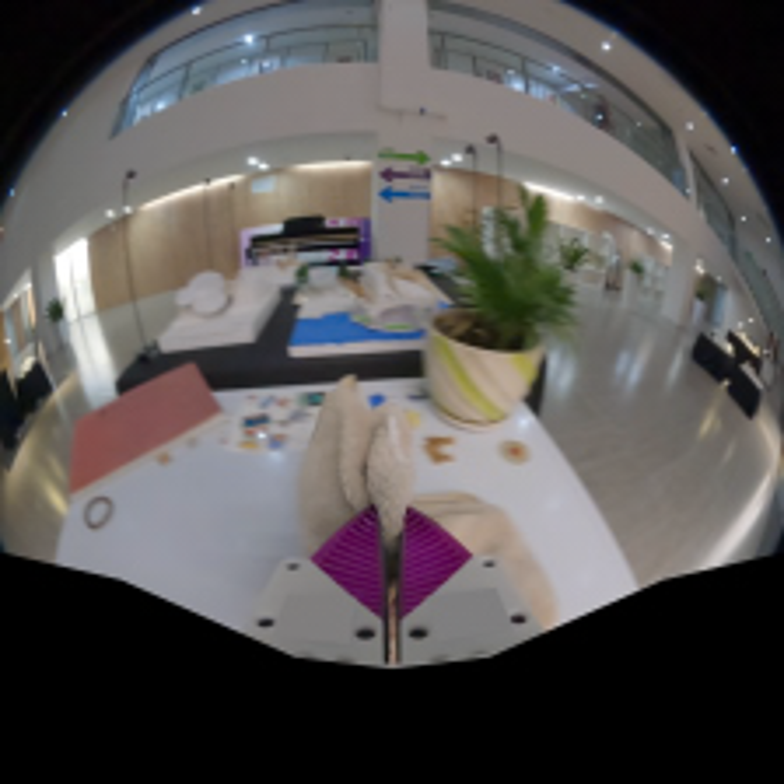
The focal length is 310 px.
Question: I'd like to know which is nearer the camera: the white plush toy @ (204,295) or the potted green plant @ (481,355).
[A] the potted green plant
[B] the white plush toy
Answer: [A] the potted green plant

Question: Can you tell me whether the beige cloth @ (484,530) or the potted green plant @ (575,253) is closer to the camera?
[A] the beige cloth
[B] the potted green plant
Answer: [A] the beige cloth

